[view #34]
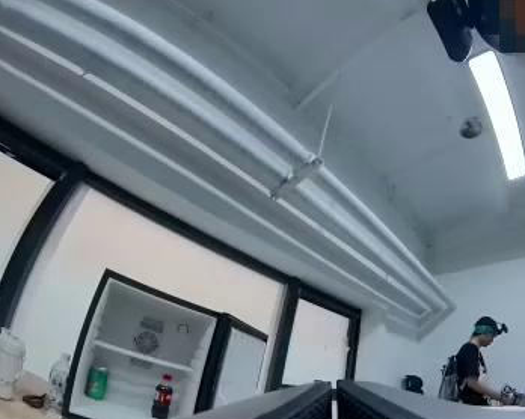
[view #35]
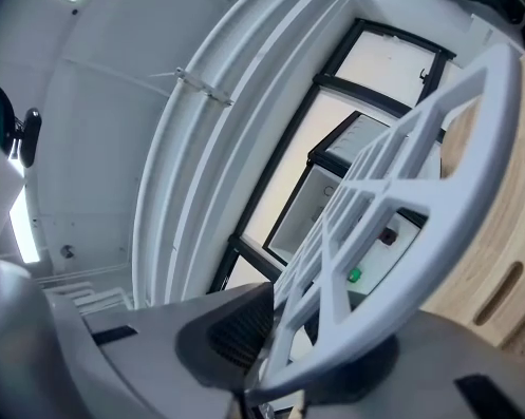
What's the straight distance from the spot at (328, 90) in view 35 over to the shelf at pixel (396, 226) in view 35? About 4.1 feet.
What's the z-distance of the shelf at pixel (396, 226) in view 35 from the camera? 1.5 feet, roughly.
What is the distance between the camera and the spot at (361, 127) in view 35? I'd estimate 1.7 feet.
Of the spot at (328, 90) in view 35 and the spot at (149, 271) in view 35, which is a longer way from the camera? I'd go with the spot at (149, 271) in view 35.
